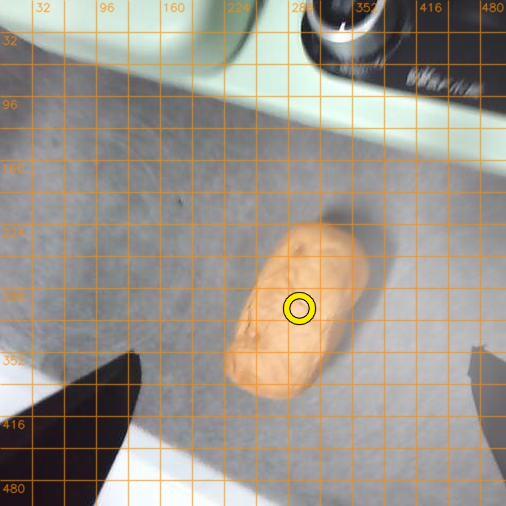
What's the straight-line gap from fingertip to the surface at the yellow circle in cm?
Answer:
Approx. 9.2 centimeters.
